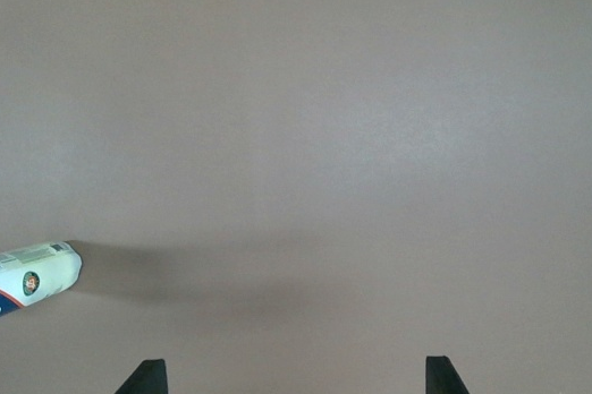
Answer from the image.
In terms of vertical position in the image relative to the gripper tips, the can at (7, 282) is further up.
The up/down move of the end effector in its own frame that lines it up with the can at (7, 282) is 56 millimetres down.
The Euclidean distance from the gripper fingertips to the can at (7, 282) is 440 millimetres.
